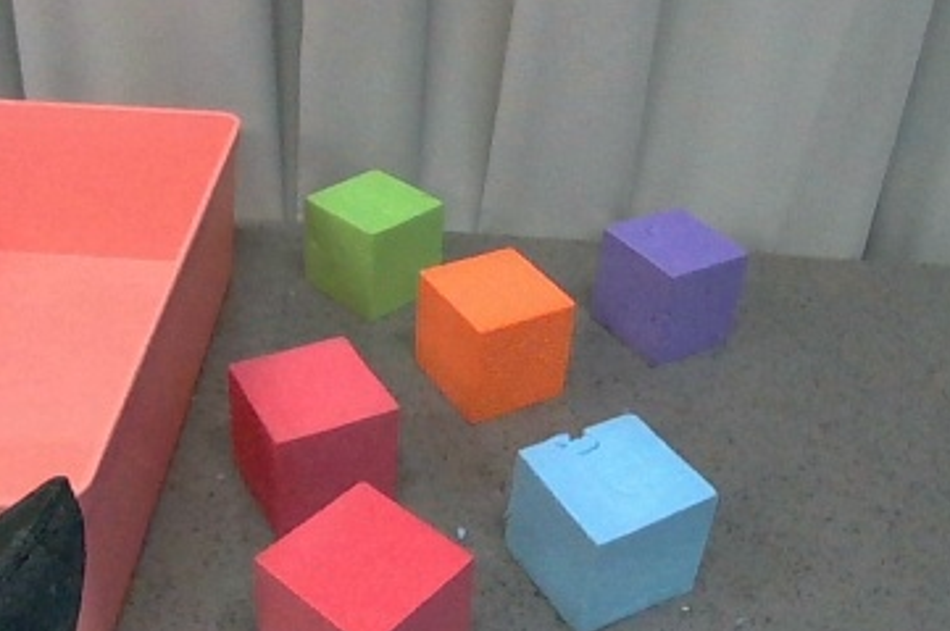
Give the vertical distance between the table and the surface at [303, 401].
61 mm.
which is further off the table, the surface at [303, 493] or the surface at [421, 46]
The surface at [421, 46].
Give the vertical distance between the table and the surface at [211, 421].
0 mm.
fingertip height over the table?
272 mm.
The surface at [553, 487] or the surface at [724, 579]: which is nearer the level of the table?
The surface at [724, 579].
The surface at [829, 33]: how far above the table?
161 mm.
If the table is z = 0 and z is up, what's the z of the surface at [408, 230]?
55 mm.
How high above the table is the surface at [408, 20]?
148 mm.
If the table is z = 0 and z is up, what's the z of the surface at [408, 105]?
93 mm.
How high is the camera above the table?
345 mm.
